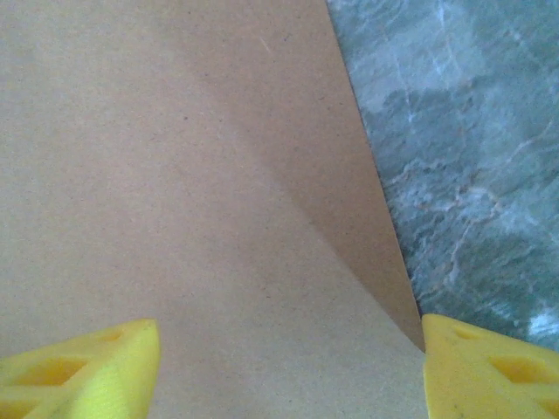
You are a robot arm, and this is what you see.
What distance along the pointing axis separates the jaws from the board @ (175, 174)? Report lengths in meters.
0.036
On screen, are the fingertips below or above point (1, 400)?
above
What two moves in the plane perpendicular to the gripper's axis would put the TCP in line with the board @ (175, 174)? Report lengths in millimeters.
left by 36, up by 33
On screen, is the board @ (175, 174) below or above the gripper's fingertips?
above
